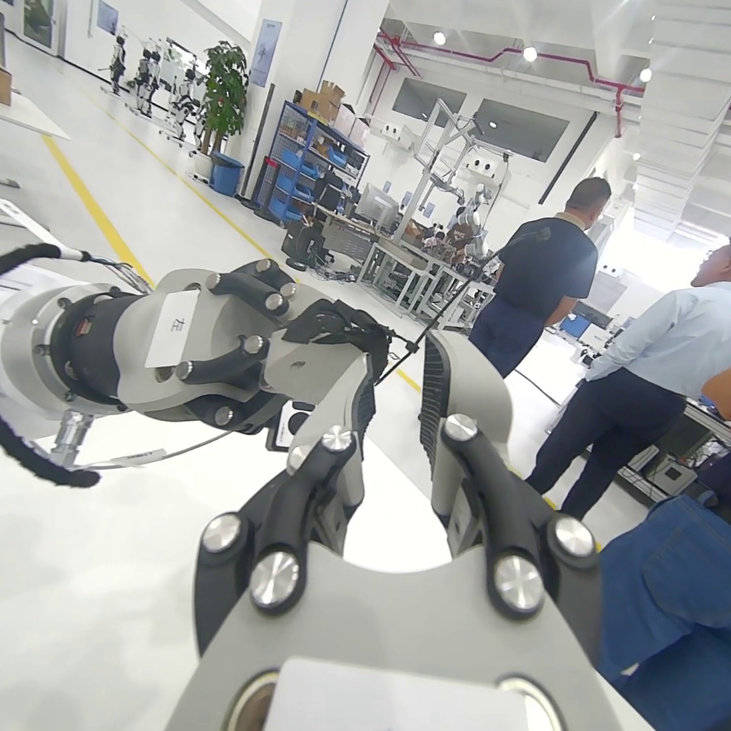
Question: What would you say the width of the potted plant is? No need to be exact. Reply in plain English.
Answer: About 2 feet, judging by the image.

